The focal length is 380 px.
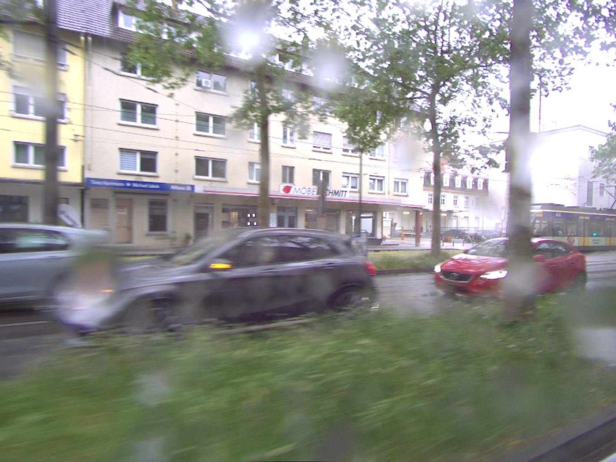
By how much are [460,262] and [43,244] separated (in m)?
8.14

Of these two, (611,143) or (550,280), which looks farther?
(611,143)

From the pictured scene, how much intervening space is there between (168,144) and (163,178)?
206cm

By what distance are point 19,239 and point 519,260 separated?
7.51m

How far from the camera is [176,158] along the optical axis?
77.1ft

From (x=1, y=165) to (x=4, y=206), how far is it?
6.70 feet

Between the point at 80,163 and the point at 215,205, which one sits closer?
the point at 80,163

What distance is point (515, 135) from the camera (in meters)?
4.75

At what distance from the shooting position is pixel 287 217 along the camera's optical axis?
28005mm

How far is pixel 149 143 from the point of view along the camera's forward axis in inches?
891

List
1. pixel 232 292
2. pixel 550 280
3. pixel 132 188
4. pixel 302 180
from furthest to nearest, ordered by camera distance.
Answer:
pixel 302 180 → pixel 132 188 → pixel 550 280 → pixel 232 292

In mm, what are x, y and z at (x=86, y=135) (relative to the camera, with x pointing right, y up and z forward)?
(-12414, 5160, 20808)

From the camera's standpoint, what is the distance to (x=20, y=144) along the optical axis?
766 inches

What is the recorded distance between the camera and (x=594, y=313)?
18.3 ft

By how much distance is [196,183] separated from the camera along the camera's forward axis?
23153 mm

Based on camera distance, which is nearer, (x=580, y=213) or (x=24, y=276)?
(x=24, y=276)

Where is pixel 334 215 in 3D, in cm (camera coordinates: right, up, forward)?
(219, 130, 3183)

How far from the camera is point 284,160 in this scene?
27.6 m

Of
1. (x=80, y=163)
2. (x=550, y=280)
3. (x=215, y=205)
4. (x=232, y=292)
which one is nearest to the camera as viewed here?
(x=232, y=292)

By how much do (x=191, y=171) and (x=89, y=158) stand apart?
5.77 m

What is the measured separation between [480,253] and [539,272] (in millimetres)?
1370

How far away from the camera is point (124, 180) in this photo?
68.9 feet

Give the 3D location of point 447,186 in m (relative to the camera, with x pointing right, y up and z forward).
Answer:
(27.91, 8.52, 77.07)
